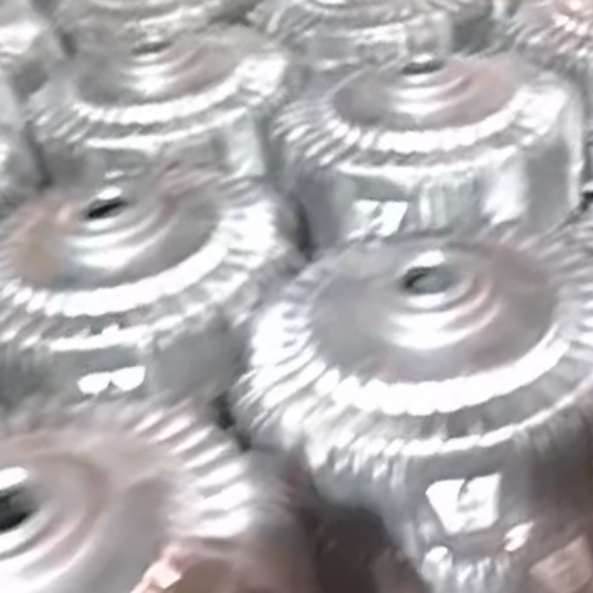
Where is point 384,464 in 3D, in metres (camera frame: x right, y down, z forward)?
(0.036, 0.069, 0.403)

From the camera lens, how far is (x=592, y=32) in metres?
0.663

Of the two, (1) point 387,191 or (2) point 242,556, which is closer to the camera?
(2) point 242,556

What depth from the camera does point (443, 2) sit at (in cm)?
75.7

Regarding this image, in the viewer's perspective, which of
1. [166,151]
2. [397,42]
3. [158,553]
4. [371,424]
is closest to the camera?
[158,553]

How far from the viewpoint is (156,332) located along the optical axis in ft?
1.688

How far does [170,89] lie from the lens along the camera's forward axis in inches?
27.79

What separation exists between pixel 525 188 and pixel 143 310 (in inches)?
9.19

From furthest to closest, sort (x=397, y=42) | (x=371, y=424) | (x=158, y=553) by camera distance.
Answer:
1. (x=397, y=42)
2. (x=371, y=424)
3. (x=158, y=553)

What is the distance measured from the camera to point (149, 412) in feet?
1.458

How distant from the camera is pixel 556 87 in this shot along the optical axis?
629 millimetres

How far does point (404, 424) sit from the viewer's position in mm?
414

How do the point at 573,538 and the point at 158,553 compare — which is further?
the point at 573,538

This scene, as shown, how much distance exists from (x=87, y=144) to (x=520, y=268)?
327 mm

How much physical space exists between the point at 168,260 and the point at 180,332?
51 mm

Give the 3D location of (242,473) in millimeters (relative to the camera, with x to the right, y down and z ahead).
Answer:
(-22, 72, 405)

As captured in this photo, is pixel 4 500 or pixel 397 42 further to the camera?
pixel 397 42

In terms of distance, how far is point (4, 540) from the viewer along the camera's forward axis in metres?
0.369

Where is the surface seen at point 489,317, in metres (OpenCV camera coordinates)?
(0.088, 0.009, 0.450)

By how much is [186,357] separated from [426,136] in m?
0.195

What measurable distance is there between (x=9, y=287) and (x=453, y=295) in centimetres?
24.6

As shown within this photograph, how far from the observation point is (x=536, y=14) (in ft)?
2.338

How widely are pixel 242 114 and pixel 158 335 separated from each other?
0.225 m
